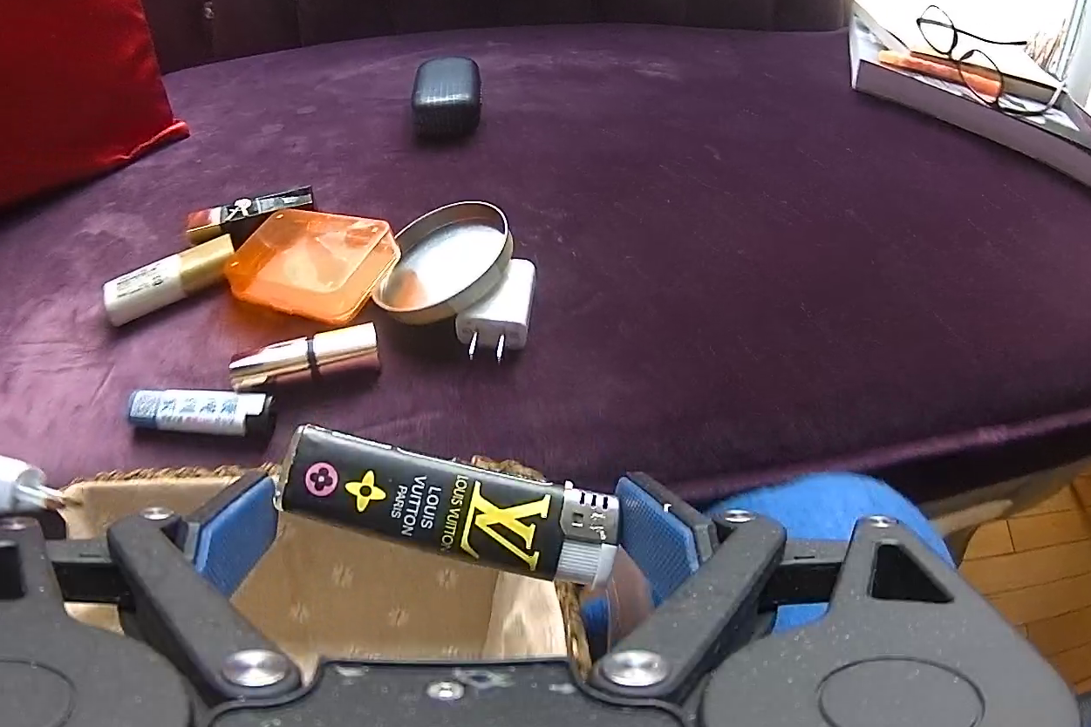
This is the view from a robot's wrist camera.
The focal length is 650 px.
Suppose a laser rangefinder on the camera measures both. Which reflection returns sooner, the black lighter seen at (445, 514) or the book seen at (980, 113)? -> the black lighter
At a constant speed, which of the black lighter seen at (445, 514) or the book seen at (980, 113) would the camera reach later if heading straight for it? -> the book
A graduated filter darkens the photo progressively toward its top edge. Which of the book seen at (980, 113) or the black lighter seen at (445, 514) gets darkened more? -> the book
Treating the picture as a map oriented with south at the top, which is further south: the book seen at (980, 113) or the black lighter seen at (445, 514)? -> the book
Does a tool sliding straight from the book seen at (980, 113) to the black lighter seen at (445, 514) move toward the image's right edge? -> no
